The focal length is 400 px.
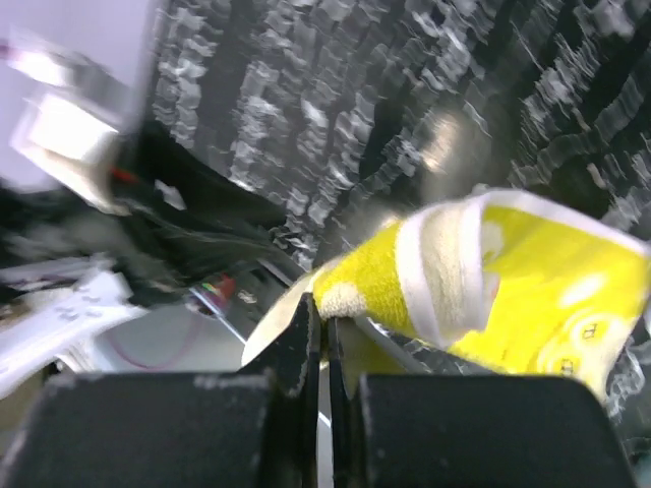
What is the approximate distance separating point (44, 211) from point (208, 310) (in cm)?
42.6

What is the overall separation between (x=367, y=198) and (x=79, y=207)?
0.294 meters

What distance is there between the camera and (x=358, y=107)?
1.463 ft

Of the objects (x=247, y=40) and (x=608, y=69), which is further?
(x=247, y=40)

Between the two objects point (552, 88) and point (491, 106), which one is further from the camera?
point (491, 106)

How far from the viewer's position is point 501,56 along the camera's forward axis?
1.179ft

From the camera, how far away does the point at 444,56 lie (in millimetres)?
387

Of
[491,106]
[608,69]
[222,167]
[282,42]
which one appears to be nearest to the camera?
[608,69]

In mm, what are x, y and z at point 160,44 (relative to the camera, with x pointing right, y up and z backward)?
(-260, 314, -606)

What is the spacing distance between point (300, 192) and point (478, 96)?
23.5 cm

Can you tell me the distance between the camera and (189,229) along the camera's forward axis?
27.4 centimetres

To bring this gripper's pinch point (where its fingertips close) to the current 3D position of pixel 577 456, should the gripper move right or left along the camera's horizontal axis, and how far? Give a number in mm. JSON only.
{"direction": "right", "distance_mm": 20}

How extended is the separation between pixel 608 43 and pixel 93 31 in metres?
0.621

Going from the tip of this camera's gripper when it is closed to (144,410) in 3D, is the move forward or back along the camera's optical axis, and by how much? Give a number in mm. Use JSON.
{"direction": "back", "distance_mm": 117}

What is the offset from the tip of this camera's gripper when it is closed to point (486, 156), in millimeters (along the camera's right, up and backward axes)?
(153, 108, -232)

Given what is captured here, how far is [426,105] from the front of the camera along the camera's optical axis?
40.4 centimetres

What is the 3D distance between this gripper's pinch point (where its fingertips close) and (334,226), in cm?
34.5

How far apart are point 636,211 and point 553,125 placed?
0.321 feet

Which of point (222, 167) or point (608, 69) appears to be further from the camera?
point (222, 167)

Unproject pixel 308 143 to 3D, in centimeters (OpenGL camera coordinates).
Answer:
(-2.6, 12.9, -49.1)

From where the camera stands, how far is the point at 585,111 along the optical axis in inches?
13.01

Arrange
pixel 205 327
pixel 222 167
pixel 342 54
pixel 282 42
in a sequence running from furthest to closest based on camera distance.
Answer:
pixel 205 327, pixel 222 167, pixel 282 42, pixel 342 54

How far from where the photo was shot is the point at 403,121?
42.0cm

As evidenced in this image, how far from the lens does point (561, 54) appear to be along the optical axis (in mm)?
334

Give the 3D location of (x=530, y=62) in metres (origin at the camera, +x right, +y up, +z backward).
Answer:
(0.177, 0.164, -0.348)

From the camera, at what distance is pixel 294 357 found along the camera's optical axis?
0.086m

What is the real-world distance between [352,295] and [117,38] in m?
0.650
